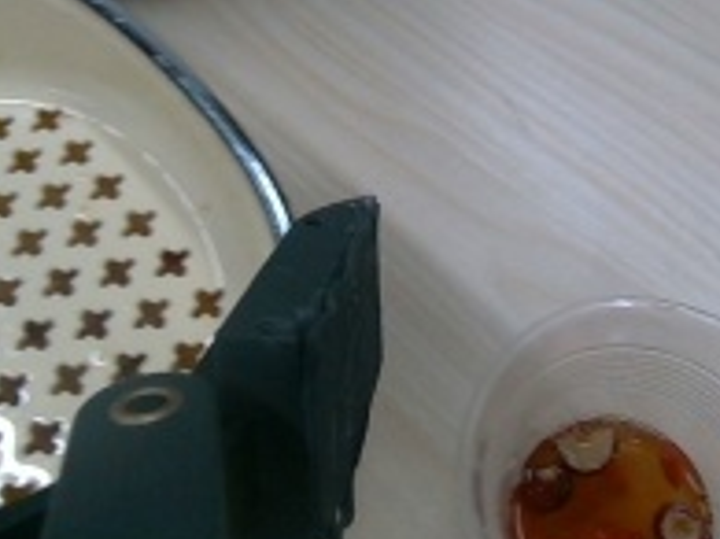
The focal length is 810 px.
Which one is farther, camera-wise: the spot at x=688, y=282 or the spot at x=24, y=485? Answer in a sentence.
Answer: I think the spot at x=688, y=282.
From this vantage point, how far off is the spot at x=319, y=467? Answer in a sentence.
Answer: I'd say 3.0 inches.
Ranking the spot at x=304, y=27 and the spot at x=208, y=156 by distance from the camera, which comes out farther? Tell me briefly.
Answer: Probably the spot at x=304, y=27.
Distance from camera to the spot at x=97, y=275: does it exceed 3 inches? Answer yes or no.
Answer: yes
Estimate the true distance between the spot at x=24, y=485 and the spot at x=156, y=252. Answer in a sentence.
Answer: That's roughly 1.9 inches.
